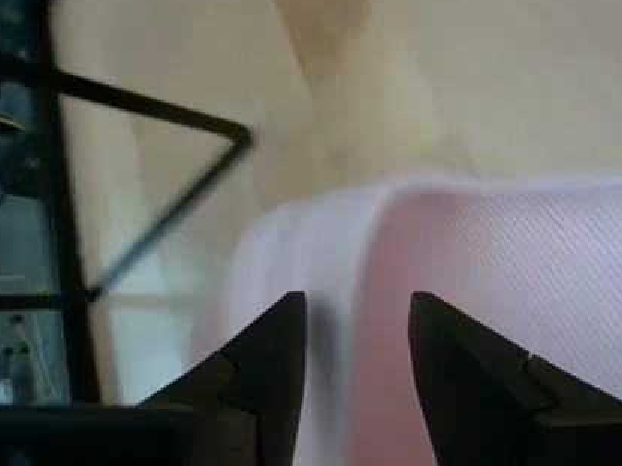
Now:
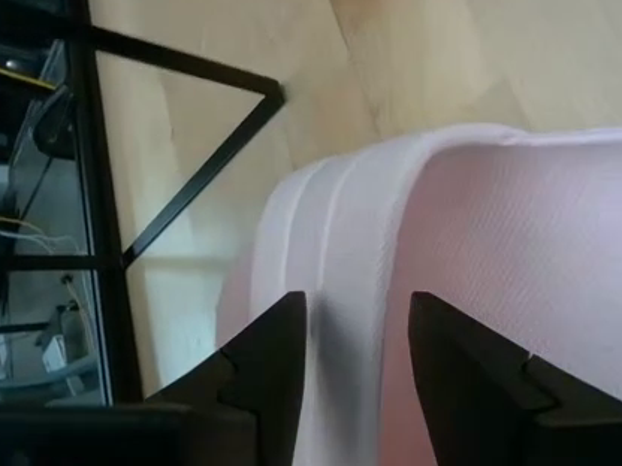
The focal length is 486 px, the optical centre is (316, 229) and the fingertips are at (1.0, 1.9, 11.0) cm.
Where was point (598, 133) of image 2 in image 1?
[545, 183]
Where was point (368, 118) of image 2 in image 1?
[333, 164]
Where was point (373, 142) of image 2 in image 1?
[337, 186]
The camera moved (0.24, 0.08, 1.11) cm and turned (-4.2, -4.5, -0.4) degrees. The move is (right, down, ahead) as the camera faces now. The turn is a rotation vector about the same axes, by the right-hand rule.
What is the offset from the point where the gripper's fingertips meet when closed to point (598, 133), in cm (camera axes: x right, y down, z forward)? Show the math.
Same point in image 1: (545, 183)
Lens distortion: too large to triangulate
Depth ≈ 11.9 cm
Right of the camera = (x − centre x) × depth / focal length = (598 − 316) × 11.9 / 486 = 6.9 cm
Down from the camera = (y − centre y) × depth / focal length = (133 − 229) × 11.9 / 486 = -2.4 cm
From the fingertips = (right, down, depth) − fingertips = (6.9, -2.4, 11.9) − (1.0, 1.9, 11.0) = (5.9, -4.3, 0.9) cm
Between the fingers? no
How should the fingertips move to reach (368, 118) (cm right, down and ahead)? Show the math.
Same point in image 1: (333, 164)
Lens distortion: small
Without the rotation = (333, 164) rotated by (4.2, 4.5, 0.4) degrees = (372, 127)
Parallax in y = 127 − 118 = 9 px, too small to triangulate
Depth ≈ 18.1 cm
Right of the camera = (x − centre x) × depth / focal length = (368 − 316) × 18.1 / 486 = 1.9 cm
Down from the camera = (y − centre y) × depth / focal length = (118 − 229) × 18.1 / 486 = -4.1 cm
From the fingertips = (right, down, depth) − fingertips = (1.9, -4.1, 18.1) − (1.0, 1.9, 11.0) = (0.9, -6.0, 7.1) cm
Between the fingers? no
